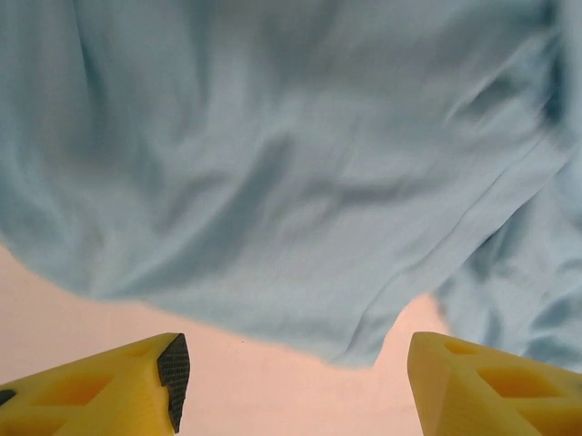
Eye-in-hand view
Question: In this picture, the cloth at (269, 170) is left of the gripper or right?
Answer: left

Question: What vertical offset, in the gripper frame, lies between the cloth at (269, 170) and the gripper's approach axis? Give it in millimetres. A rough figure will do.
Answer: up: 21

Question: From the tips of the fingers, how far forward along the approach axis is the cloth at (269, 170)? Give it in millimetres. A rough figure will do.
Answer: 87

